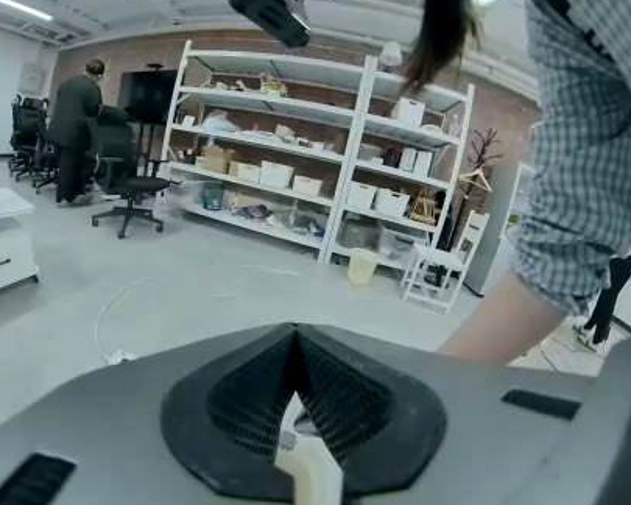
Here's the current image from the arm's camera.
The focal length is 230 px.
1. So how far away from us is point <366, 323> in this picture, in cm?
That's 153.4 centimeters.
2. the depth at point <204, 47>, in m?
Somewhere near 2.181 meters.
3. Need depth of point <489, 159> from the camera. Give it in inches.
93.1 inches or so.
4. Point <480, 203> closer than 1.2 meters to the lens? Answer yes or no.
no
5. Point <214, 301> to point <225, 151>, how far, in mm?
Somewhere around 1514 millimeters.
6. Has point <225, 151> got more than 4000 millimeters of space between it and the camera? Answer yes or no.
no
